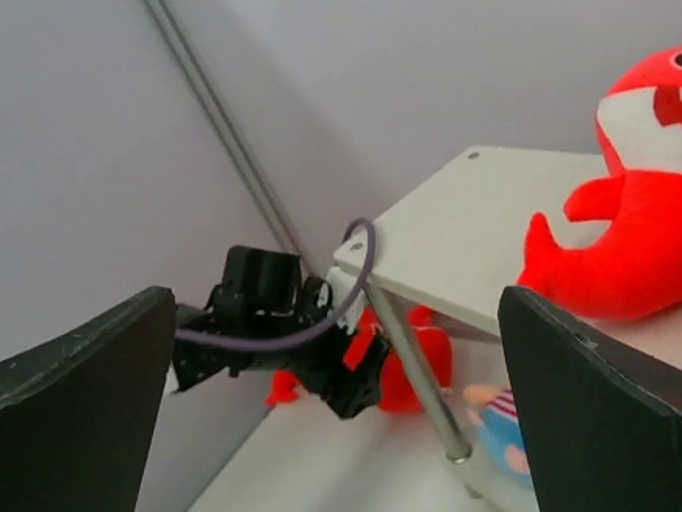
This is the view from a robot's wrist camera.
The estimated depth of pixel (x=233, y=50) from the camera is 87.5 cm.
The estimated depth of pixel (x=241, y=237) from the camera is 102.8 cm.
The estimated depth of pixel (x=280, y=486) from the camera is 85.0 cm.
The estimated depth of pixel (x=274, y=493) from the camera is 84.4 cm.
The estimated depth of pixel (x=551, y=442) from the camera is 11.5 cm.
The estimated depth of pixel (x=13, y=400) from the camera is 8.2 cm.
